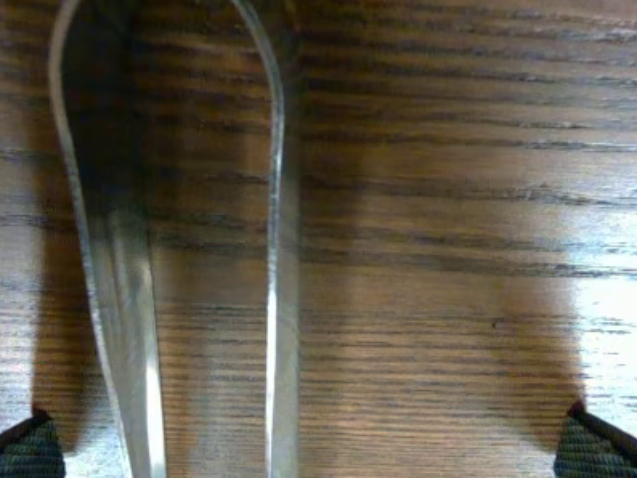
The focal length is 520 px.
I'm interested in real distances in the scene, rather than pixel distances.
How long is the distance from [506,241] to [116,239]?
0.182 feet

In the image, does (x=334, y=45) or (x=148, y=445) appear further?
(x=148, y=445)

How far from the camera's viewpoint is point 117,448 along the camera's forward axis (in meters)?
0.096

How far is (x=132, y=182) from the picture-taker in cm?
7.0

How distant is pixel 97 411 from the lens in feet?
0.302

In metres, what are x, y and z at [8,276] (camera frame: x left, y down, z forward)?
(0.047, 0.006, 0.078)

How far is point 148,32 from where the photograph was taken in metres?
0.061

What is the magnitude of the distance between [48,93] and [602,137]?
70 millimetres

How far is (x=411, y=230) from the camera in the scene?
0.074 meters

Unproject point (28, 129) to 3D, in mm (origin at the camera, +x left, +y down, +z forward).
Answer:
(37, -14, 67)

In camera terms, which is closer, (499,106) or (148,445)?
(499,106)

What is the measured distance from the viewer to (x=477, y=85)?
6.5 cm

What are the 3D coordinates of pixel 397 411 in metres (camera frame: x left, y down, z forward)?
(-0.014, 0.031, 0.092)

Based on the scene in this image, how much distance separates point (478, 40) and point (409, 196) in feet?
0.069

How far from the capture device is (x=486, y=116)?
6.6 centimetres

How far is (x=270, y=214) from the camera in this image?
0.073 metres

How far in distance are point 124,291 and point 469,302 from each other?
0.172ft

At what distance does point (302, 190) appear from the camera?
0.071m

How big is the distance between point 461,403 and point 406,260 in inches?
1.27

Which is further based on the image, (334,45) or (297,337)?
(297,337)
